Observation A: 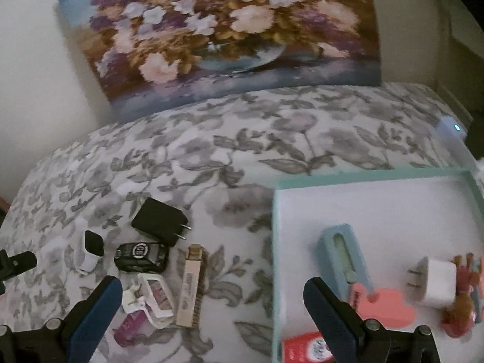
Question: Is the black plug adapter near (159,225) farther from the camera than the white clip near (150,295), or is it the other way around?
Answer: the black plug adapter

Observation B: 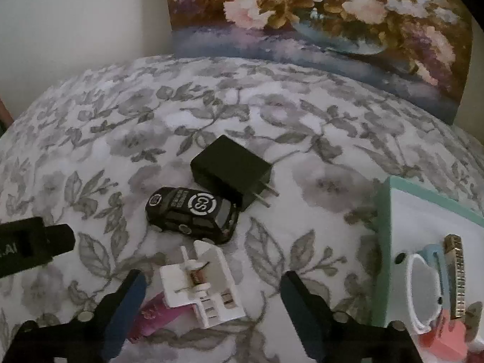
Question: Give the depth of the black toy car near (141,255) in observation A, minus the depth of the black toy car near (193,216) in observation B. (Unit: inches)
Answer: 2.8 inches

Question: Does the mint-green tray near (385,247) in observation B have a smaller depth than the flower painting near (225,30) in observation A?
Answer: yes

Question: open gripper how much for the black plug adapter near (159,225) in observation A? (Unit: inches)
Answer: 1.6 inches

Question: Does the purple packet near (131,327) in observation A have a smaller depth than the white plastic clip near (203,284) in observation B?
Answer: no

